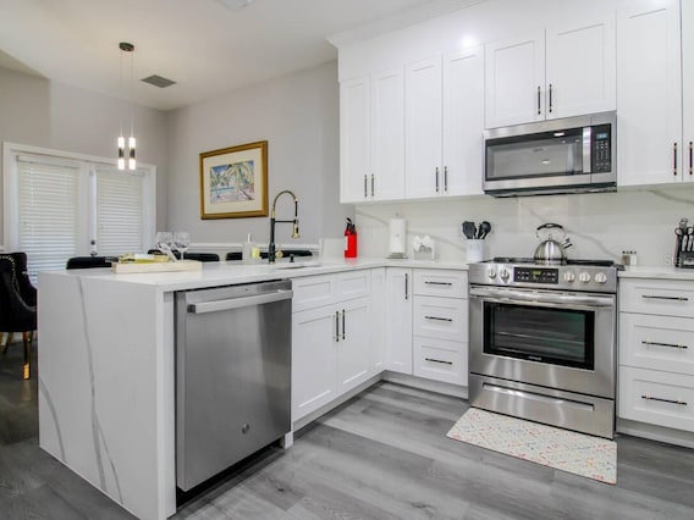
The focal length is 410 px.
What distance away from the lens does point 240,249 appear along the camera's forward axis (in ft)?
16.1

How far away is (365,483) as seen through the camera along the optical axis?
1881 millimetres

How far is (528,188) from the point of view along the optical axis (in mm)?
2768

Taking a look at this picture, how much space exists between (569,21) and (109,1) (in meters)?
3.30

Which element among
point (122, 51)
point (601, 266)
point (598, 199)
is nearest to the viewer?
point (601, 266)

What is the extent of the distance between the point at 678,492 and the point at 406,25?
3.37 meters

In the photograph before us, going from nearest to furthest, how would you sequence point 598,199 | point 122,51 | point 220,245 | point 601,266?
1. point 601,266
2. point 598,199
3. point 122,51
4. point 220,245

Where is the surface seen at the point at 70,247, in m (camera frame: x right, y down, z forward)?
(-3.28, -0.15, 4.76)

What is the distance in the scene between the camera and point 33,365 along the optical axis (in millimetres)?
3542

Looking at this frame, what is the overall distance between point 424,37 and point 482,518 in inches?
125

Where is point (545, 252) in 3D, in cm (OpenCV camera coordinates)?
(135, -5, 285)

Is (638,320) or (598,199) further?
(598,199)

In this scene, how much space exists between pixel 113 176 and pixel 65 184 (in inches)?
23.5

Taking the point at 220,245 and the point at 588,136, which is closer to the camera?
the point at 588,136

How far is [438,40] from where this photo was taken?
3.15 meters

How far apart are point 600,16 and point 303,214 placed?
9.45 feet

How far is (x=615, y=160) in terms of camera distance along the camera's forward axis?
8.29ft

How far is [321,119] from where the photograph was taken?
4.20m

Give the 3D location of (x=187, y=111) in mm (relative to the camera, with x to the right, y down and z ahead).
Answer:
(-2176, -2023, 5528)

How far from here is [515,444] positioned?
2264 mm

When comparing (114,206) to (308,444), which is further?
(114,206)

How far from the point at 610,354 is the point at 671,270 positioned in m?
0.60

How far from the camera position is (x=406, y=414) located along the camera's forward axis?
265 centimetres
